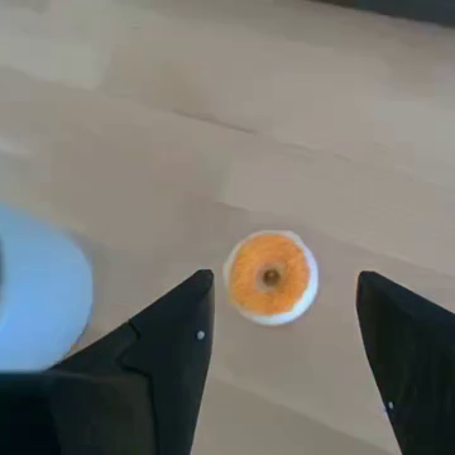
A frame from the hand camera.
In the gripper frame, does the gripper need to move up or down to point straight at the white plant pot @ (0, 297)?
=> down
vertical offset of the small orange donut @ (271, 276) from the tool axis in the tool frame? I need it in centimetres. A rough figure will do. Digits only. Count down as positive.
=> 4
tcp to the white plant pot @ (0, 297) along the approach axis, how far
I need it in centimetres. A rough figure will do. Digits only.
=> 5
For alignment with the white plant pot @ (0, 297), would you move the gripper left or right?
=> left
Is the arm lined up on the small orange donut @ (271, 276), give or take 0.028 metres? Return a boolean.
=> false
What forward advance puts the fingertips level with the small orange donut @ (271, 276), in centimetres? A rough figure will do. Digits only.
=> 9
